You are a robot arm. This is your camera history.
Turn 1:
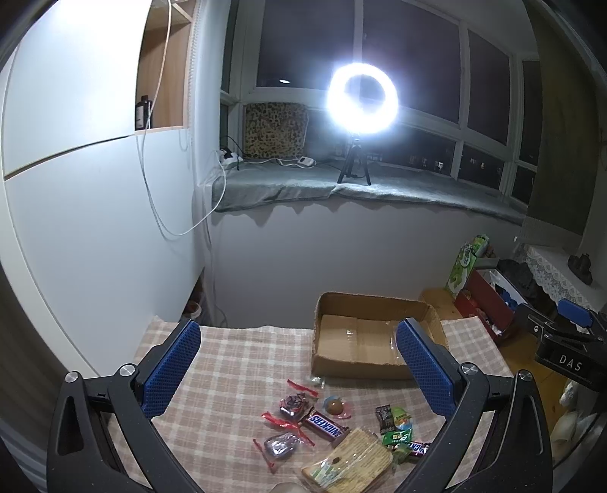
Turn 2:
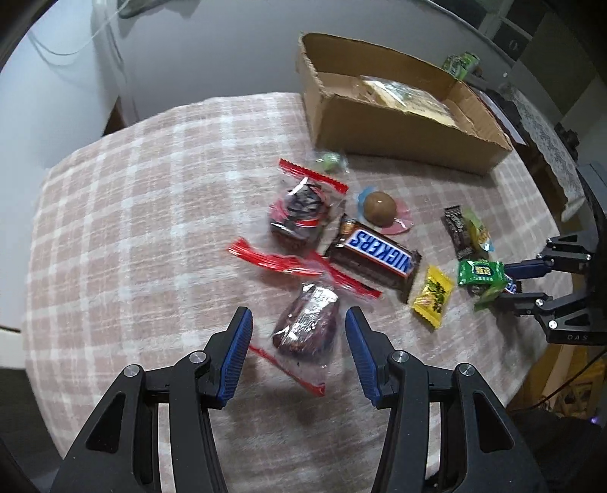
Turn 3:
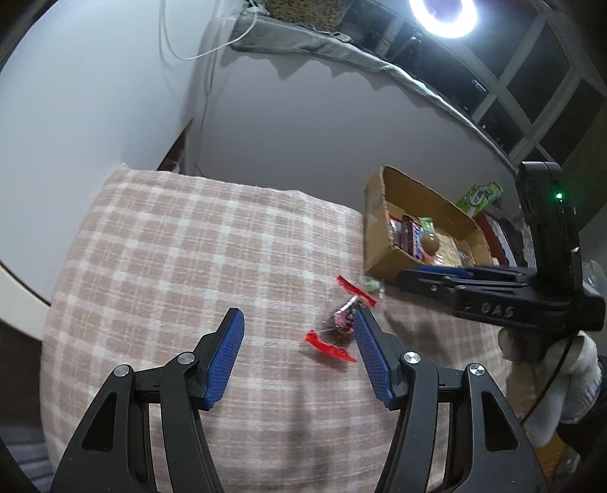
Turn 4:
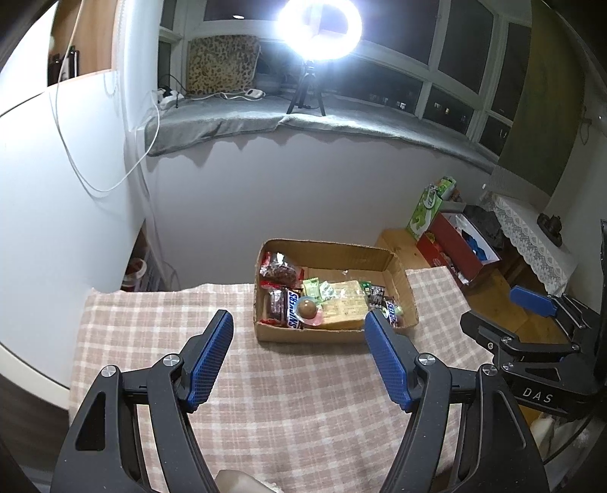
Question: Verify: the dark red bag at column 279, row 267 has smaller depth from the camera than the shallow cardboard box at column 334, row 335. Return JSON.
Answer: {"result": false}

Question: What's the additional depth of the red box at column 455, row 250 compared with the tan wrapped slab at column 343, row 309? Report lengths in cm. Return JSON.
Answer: {"result_cm": 42.6}

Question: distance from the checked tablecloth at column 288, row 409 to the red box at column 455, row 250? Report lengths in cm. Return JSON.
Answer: {"result_cm": 83.5}

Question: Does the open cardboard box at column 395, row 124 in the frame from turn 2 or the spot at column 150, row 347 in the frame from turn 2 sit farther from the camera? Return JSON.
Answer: {"result": "open cardboard box at column 395, row 124 in the frame from turn 2"}

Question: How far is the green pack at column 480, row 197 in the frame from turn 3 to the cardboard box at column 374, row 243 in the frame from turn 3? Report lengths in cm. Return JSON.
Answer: {"result_cm": 87.6}

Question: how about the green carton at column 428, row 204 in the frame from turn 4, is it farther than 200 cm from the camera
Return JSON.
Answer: {"result": false}

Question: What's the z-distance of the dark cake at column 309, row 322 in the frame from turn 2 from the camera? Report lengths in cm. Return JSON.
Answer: {"result_cm": 11.7}

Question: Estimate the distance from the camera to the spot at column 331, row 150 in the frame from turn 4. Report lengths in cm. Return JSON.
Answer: {"result_cm": 69.3}

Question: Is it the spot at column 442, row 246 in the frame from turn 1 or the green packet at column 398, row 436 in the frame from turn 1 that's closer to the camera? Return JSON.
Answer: {"result": "green packet at column 398, row 436 in the frame from turn 1"}

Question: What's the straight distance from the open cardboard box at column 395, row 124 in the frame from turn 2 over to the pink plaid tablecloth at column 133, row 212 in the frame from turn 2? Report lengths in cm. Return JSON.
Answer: {"result_cm": 22.5}

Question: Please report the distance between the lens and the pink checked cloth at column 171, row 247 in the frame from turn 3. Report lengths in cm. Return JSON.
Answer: {"result_cm": 21.5}

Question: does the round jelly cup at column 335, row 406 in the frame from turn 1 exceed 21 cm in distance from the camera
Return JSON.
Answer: {"result": true}

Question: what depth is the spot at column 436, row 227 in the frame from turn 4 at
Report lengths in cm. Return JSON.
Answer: {"result_cm": 86.1}

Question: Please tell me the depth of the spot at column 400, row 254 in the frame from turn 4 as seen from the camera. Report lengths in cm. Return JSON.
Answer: {"result_cm": 91.1}

